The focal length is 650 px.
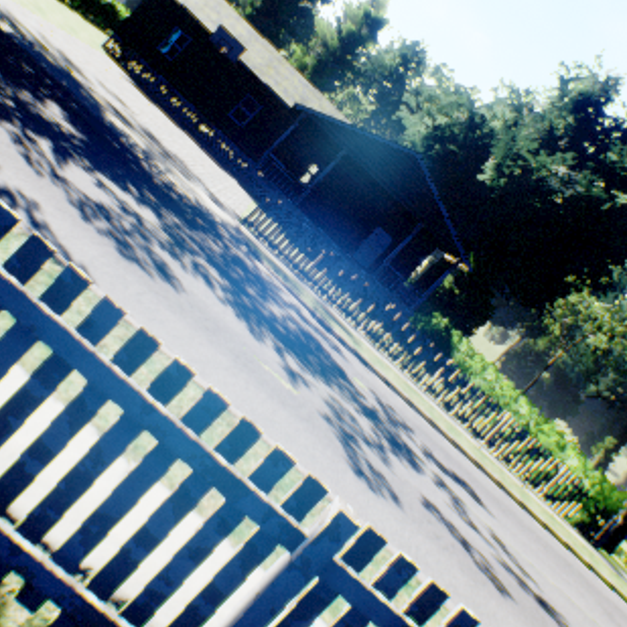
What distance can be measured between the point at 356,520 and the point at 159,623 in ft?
4.29

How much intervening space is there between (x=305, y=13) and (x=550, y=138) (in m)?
30.6

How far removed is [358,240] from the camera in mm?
35026

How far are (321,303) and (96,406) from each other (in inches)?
591

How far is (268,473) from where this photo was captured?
299 centimetres

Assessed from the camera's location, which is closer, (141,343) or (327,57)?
(141,343)

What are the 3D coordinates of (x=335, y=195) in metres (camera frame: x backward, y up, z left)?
(-34.40, 6.51, -1.20)

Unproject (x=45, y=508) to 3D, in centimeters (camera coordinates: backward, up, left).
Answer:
(-298, -79, 113)

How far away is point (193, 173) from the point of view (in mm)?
19974

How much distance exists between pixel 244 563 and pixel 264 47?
3683cm

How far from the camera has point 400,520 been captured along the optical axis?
8340 mm

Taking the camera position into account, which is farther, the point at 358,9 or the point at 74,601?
the point at 358,9

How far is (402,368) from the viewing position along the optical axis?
1974 centimetres

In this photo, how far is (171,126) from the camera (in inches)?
1058

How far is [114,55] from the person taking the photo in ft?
113

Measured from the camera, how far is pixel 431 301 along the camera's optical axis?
151 feet

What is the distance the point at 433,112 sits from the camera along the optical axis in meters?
46.4

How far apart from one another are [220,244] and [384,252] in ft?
73.7

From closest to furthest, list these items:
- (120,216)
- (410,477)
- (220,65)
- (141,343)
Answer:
1. (141,343)
2. (120,216)
3. (410,477)
4. (220,65)

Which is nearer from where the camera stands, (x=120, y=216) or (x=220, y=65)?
(x=120, y=216)

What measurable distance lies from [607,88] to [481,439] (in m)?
36.6

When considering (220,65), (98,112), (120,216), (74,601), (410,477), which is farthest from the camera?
(220,65)

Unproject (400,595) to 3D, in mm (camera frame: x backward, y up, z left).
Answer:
(-6275, -2434, -787)
